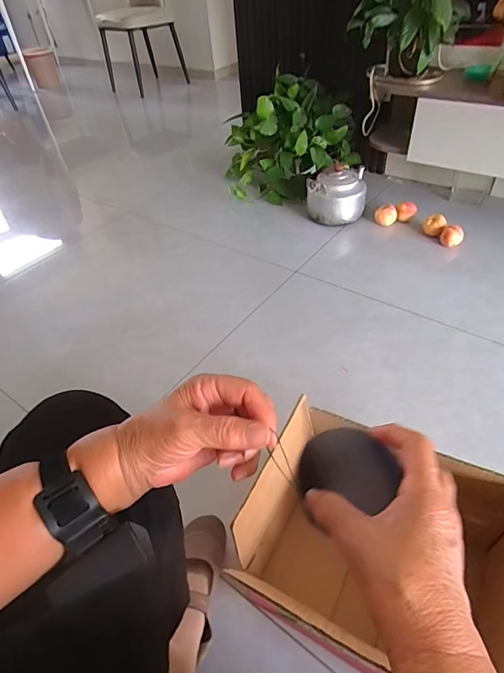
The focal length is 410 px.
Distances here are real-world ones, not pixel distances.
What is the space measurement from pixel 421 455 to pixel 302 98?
1649 millimetres

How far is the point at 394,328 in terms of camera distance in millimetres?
1075

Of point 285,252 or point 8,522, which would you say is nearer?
point 8,522

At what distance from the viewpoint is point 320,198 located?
1.400 m

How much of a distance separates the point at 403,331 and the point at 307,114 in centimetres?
97.8

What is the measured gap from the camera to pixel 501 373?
3.098 ft

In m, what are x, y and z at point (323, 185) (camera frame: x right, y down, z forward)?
(0.242, -0.512, 1.387)

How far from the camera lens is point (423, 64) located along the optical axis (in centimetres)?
120.0

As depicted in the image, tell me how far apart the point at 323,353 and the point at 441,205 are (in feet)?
2.808

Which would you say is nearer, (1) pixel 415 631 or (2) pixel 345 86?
(1) pixel 415 631

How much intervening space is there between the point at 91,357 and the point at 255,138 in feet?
3.605

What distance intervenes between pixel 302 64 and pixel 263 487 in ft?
5.743

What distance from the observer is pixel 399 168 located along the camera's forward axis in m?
1.673

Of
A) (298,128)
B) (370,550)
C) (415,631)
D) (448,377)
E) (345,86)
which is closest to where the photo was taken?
(415,631)

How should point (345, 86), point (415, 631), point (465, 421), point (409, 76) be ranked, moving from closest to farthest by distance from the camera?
point (415, 631) < point (465, 421) < point (409, 76) < point (345, 86)

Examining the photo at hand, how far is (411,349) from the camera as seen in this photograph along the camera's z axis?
1.019 m

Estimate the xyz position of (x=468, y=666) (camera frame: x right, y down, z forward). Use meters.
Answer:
(0.102, 0.155, 0.192)

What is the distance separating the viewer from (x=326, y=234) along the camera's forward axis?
1.419m

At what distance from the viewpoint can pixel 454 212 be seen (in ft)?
4.769

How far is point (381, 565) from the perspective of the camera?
0.732 ft

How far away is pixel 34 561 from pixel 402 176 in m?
1.802

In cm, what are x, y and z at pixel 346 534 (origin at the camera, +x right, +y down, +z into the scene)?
(5.7, 12.0, 24.7)

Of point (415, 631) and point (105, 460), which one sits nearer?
point (415, 631)
